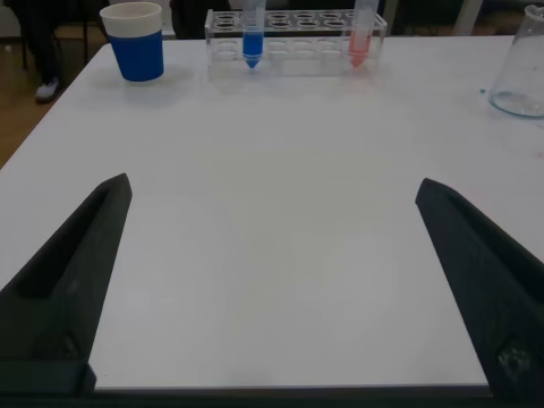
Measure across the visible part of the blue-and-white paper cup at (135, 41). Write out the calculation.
Actual size ≈ 6.4 cm
Opposite edges: (110, 42), (161, 40)
Size in pixels = sqrt((161 - 110)^2 + (42 - 40)^2) = 51 px
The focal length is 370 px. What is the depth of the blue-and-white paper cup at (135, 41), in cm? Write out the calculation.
Depth = focal length * actual size / size in pixels = 370 * 6.4 / 51 = 46.4 cm
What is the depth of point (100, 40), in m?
2.792
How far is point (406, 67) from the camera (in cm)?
54.1
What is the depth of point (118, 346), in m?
0.233
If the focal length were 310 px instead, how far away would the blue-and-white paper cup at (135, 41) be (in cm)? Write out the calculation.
Depth = focal length * actual size / size in pixels = 310 * 6.4 / 51 = 38.9 cm
